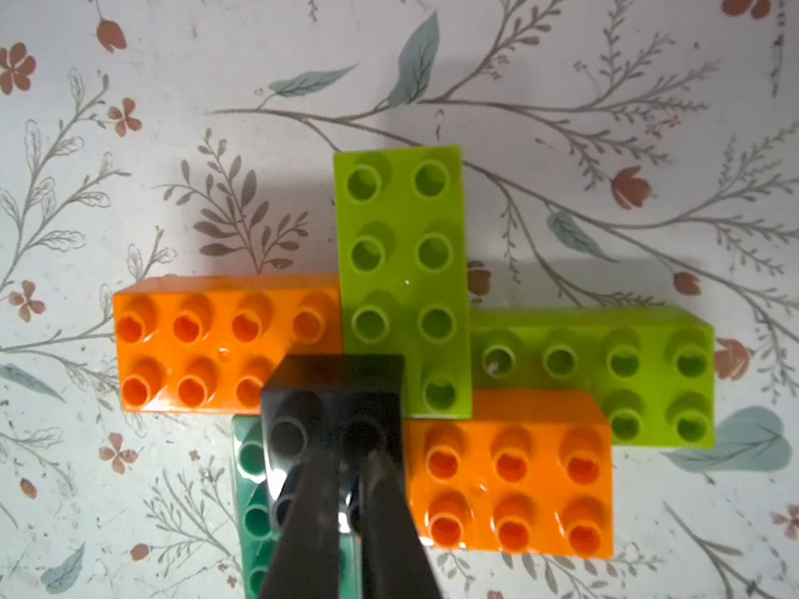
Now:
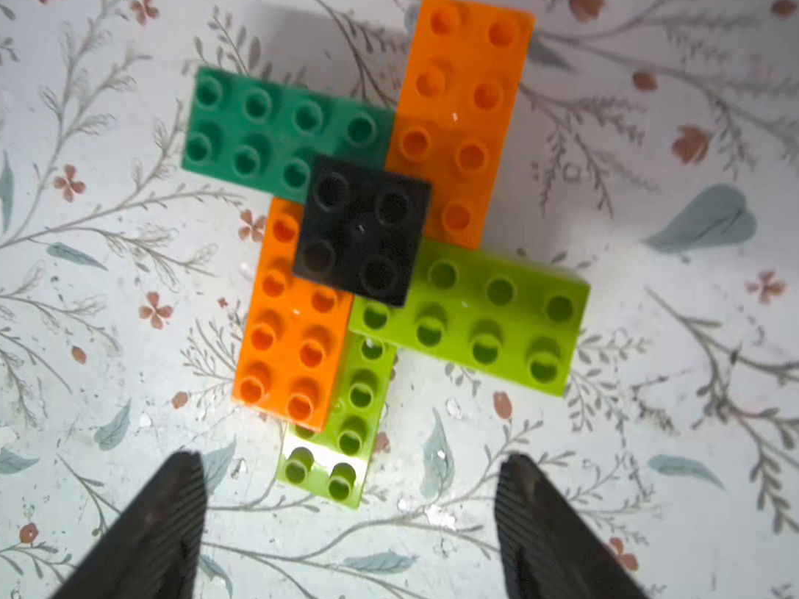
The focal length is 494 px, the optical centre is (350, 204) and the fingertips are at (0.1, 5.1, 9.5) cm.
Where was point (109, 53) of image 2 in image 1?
[80, 162]
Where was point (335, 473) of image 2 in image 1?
out of view
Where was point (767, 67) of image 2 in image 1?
out of view
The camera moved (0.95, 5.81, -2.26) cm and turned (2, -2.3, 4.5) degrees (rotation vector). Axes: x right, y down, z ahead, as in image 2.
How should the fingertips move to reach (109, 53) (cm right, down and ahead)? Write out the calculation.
Same point in image 1: (80, 162)
Lens distortion: small
With the camera's turn undone = (80, 162) rotated by (-2, 2.3, -4.5) degrees = (104, 200)
Parallax in y = 200 - 53 = 147 px
Pixels from centre = 200 - 204 = -4 px
Depth = (focal length × move down - pixels from centre × move ahead) / parallax = (494 × 5.81 - (-4) × (-2.26)) / 147 = (2870.14 - 9.04) / 147 = 2861.1 / 147 = 19.5 cm
Right of the camera ≈ -9.5 cm
Down from the camera ≈ -5.5 cm
Offset = (right, down, depth) - fingertips = (-9.5, -5.5, 19.5) - (0.1, 5.1, 9.5) = (-9.6, -10.6, 10.0) cm
Between the fingers? no
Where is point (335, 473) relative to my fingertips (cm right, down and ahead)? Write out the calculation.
Same point in image 1: out of view, so can't triangulate
Estimated depth ≈ 17.4 cm
Right of the camera ≈ -0.5 cm
Down from the camera ≈ 8.9 cm
Offset = (right, down, depth) - fingertips = (-0.5, 8.9, 17.4) - (0.1, 5.1, 9.5) = (-0.6, 3.8, 7.9) cm
Between the fingers? no
